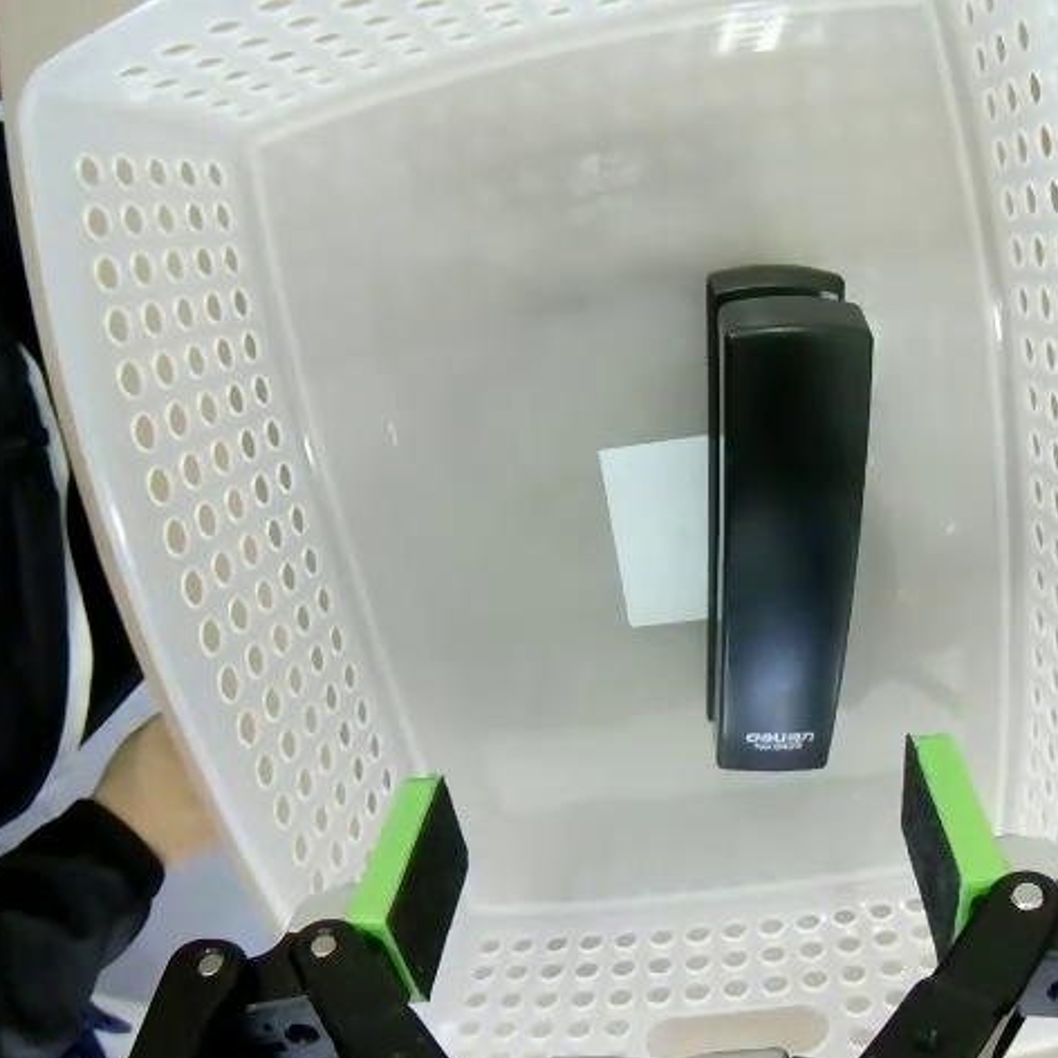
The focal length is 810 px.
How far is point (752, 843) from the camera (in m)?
0.24
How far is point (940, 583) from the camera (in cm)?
20.9
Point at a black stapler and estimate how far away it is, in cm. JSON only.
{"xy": [787, 548], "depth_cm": 16.2}
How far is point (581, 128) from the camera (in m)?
0.18
